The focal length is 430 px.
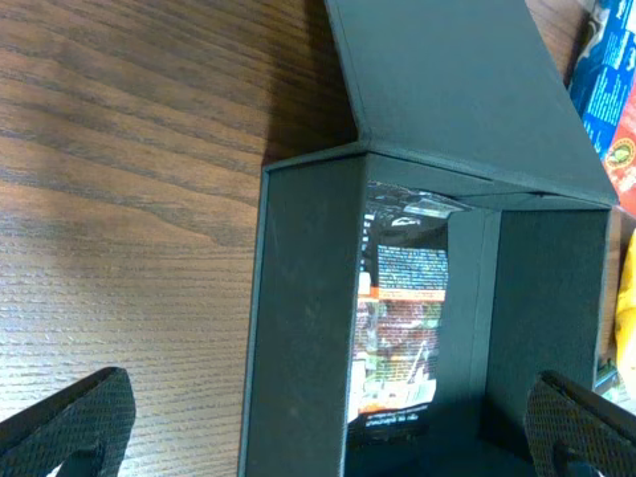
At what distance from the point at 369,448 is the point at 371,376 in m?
0.05

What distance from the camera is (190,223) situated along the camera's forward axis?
0.20 m

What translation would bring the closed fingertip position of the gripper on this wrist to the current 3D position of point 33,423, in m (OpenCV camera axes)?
(-0.046, -0.005, -0.027)

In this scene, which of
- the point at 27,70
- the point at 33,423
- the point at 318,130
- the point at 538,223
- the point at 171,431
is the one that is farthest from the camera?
the point at 538,223

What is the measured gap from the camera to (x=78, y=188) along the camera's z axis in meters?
0.18

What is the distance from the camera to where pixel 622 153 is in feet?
1.29

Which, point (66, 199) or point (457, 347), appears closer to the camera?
point (66, 199)

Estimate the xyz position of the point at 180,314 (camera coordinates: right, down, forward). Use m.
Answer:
(-0.064, 0.036, 0.203)

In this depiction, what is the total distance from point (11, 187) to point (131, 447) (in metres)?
0.12

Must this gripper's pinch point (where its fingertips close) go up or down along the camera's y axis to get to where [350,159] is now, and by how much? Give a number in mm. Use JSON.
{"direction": "up", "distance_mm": 63}

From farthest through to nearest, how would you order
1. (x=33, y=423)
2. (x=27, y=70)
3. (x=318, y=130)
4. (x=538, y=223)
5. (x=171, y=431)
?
(x=538, y=223)
(x=318, y=130)
(x=171, y=431)
(x=27, y=70)
(x=33, y=423)

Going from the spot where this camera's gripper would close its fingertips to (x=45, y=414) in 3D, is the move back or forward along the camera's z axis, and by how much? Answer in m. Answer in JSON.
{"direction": "back", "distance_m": 0.025}

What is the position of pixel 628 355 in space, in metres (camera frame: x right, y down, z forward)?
(0.305, 0.115, 0.411)

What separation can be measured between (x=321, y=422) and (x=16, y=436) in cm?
12.2

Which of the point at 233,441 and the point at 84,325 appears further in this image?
the point at 233,441

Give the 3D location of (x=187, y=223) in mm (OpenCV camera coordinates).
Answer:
(-61, -7, 203)

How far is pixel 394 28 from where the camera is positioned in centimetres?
19.1

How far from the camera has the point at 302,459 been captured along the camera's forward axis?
0.583 feet

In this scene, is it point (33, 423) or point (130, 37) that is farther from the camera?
point (130, 37)

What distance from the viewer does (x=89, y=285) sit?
0.598 feet

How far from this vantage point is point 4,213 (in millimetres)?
165

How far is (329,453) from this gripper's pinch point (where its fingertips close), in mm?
84

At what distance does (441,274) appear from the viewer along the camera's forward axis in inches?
10.67

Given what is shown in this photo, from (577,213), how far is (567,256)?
0.092 feet

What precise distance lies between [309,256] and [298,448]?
8.1 cm

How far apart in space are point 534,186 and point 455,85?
0.06m

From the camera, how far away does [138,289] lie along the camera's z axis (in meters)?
0.19
